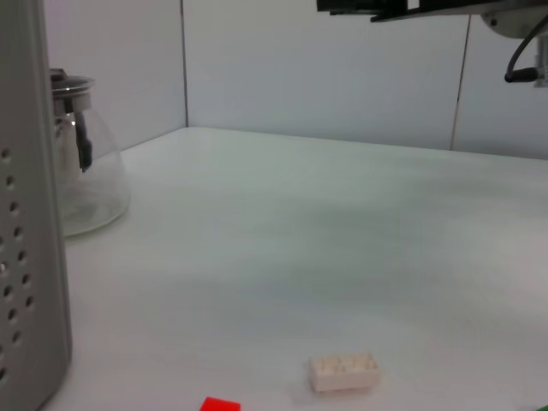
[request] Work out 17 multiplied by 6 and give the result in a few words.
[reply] It is 102.
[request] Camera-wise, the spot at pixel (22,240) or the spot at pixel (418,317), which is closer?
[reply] spot at pixel (22,240)
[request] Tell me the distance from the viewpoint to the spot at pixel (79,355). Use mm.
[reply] 276
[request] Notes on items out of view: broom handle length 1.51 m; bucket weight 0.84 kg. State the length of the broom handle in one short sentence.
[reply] The broom handle is 1.51 m long.
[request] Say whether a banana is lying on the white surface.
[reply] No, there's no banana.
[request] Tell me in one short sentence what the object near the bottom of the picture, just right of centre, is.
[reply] It is a small cream-coloured toy brick.
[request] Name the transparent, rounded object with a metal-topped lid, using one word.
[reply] Teapot
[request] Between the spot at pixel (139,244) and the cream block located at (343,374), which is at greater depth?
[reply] spot at pixel (139,244)
